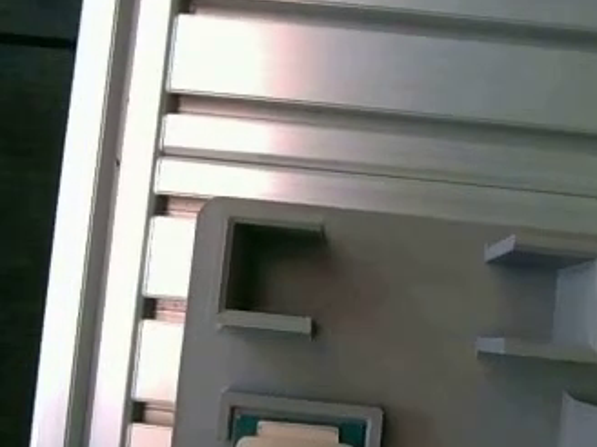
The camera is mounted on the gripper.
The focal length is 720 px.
camera depth of the spot at pixel (521, 55): 28.3 cm
the spot at pixel (19, 378) compared to the spot at pixel (421, 446), nearer: the spot at pixel (421, 446)
depth at the spot at pixel (403, 317): 26.5 cm
